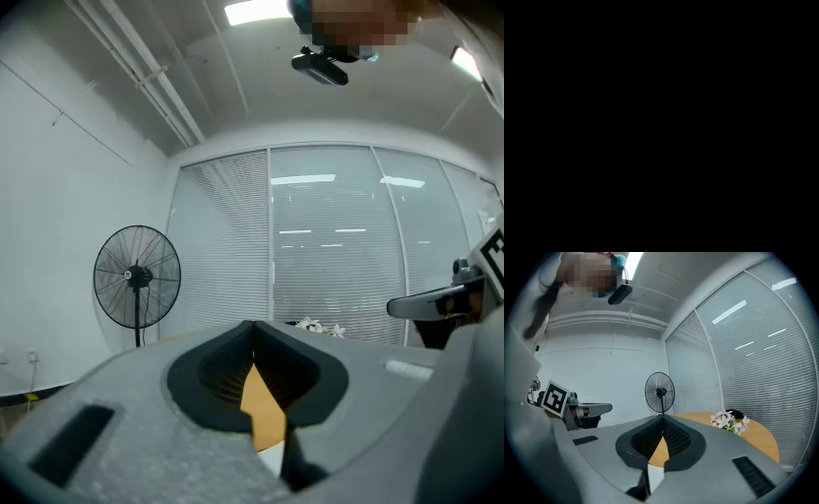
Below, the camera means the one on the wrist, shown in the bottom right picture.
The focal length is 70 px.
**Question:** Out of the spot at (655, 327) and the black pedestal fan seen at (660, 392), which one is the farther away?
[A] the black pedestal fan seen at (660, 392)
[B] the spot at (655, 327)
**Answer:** B

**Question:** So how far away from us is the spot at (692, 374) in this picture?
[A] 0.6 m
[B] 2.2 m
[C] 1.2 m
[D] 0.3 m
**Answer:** C

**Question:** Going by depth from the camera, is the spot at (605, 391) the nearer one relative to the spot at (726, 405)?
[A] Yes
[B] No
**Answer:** B

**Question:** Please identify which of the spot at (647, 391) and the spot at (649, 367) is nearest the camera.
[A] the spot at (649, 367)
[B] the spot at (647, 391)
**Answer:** B

